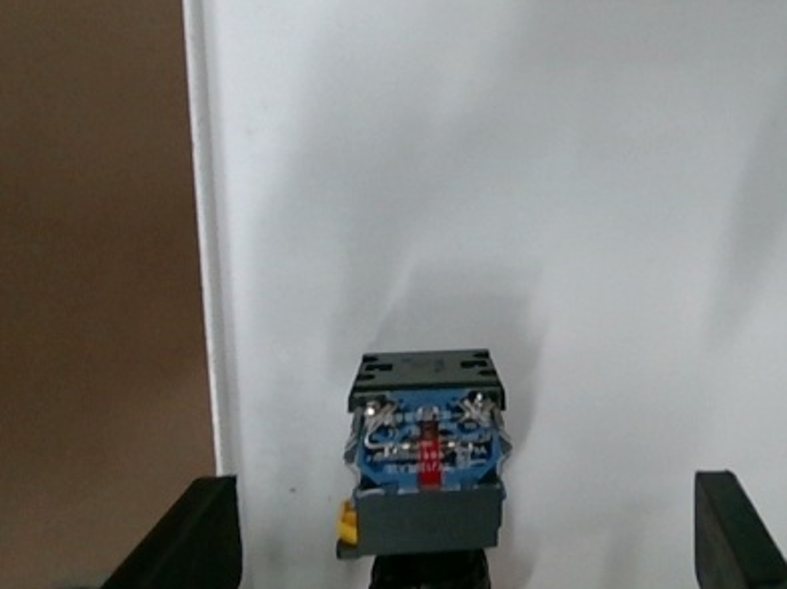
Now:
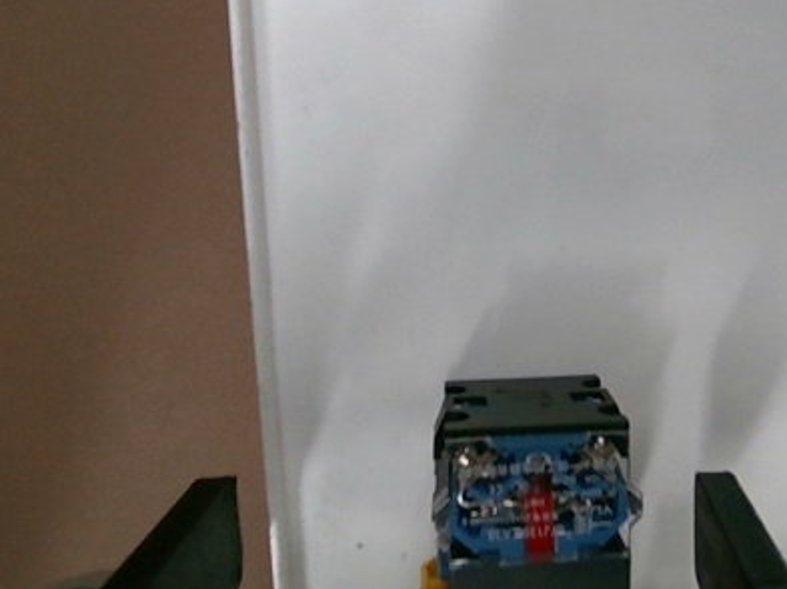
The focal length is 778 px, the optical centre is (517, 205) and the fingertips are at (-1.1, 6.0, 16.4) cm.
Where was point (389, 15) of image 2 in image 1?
[319, 58]
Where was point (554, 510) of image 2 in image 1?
[441, 450]
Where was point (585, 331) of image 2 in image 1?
[475, 313]
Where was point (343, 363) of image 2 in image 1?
[280, 338]
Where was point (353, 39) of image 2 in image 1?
[289, 76]
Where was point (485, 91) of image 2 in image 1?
[398, 119]
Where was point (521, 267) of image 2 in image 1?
[425, 262]
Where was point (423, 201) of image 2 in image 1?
[346, 207]
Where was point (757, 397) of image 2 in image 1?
[617, 365]
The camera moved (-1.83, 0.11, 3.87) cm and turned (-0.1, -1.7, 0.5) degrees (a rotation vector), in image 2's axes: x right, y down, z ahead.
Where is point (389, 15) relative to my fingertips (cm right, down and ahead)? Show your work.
In image 1: (319, 58)
Lens distortion: small
Corrected for the turn = (319, 58) rotated by (0.1, 1.7, -0.5) degrees = (342, 59)
Shift in x = 342 − 389 = -47 px
Pixels from centre = 342 − 517 = -175 px
Depth = (focal length × move right − pixels from centre × move ahead) ÷ shift = (778 × (-1.83) − (-175) × 3.87) ÷ (-47) = (-1423.74 − (-677.25)) ÷ (-47) = -746.49 ÷ (-47) = 15.9 cm
Right of the camera = (x − centre x) × depth ÷ focal length = (389 − 517) × 15.9 ÷ 778 = -2.6 cm
Down from the camera = (y − centre y) × depth ÷ focal length = (15 − 205) × 15.9 ÷ 778 = -3.9 cm
From the fingertips = (right, down, depth) − fingertips = (-2.6, -3.9, 15.9) − (-1.1, 6.0, 16.4) = (-1.5, -9.9, -0.5) cm
Between the fingers? no
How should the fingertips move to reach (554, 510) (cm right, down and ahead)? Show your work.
In image 1: (441, 450)
Lens distortion: small
Corrected for the turn = (441, 450) rotated by (0.1, 1.7, -0.5) degrees = (466, 448)
Shift in x = 466 − 554 = -88 px
Pixels from centre = 466 − 517 = -51 px
Depth = (focal length × move right − pixels from centre × move ahead) ÷ shift = (778 × (-1.83) − (-51) × 3.87) ÷ (-88) = (-1423.74 − (-197.37)) ÷ (-88) = -1226.37 ÷ (-88) = 13.9 cm
Right of the camera = (x − centre x) × depth ÷ focal length = (554 − 517) × 13.9 ÷ 778 = 0.7 cm
Down from the camera = (y − centre y) × depth ÷ focal length = (510 − 205) × 13.9 ÷ 778 = 5.4 cm
From the fingertips = (right, down, depth) − fingertips = (0.7, 5.4, 13.9) − (-1.1, 6.0, 16.4) = (1.8, -0.6, -2.5) cm
Between the fingers? yes
